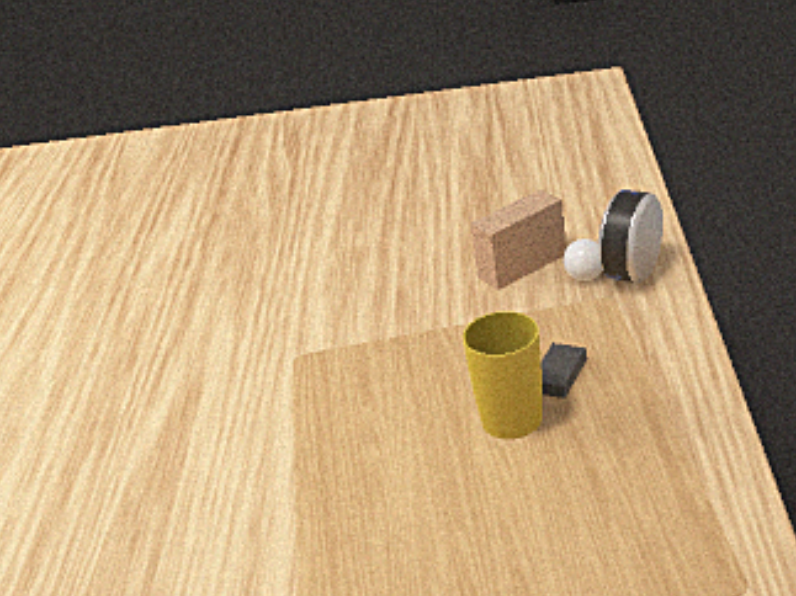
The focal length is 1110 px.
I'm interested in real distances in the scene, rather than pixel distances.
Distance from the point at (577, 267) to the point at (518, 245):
6.2 cm
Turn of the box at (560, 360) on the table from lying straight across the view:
63 degrees
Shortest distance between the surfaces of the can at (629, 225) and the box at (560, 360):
10.1 cm
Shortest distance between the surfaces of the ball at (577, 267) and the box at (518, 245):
2.5 cm
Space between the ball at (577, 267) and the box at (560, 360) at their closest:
10.7 cm
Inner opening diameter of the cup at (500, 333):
5.7 cm
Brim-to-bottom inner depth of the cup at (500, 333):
8.1 cm
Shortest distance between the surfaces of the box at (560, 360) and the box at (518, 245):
12.2 cm
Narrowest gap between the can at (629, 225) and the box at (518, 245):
5.8 cm
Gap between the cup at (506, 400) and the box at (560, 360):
1.0 cm
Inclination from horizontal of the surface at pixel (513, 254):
90 degrees
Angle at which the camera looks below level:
32 degrees
